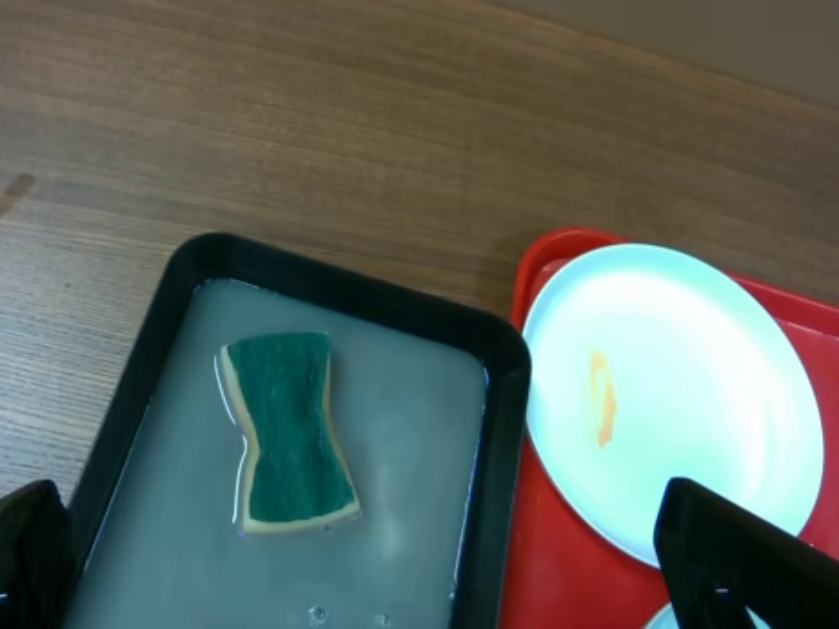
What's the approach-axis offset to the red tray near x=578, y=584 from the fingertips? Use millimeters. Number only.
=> 136
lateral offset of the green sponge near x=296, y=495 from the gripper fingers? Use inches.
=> 1 to the left
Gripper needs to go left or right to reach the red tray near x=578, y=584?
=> right
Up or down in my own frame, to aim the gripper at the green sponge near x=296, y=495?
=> down
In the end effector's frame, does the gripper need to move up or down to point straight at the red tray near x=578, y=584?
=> down
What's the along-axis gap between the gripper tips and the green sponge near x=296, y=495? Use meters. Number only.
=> 0.13
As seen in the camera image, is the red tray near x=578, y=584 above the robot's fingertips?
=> no
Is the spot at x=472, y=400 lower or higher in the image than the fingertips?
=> higher
